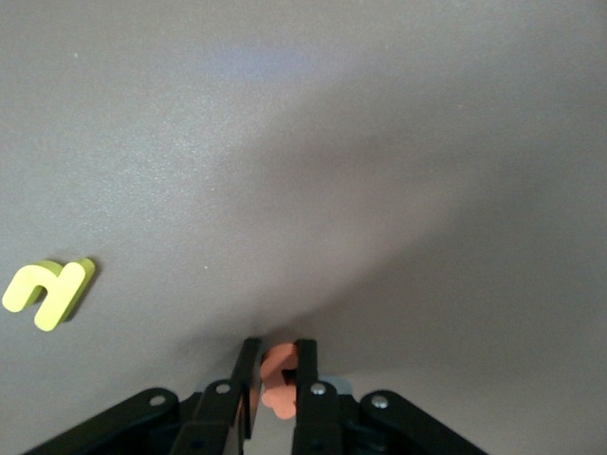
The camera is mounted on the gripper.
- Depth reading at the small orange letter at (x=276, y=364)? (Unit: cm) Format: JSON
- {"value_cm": 15.3}
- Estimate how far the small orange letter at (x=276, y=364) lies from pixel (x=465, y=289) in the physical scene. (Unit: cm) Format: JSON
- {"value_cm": 8.4}
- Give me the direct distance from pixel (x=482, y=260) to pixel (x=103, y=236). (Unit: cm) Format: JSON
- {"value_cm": 15.5}
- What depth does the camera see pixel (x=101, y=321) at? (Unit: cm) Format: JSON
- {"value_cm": 15.6}
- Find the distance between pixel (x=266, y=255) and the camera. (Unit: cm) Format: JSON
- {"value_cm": 15.0}
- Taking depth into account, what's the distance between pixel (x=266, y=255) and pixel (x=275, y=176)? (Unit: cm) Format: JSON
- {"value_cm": 3.2}
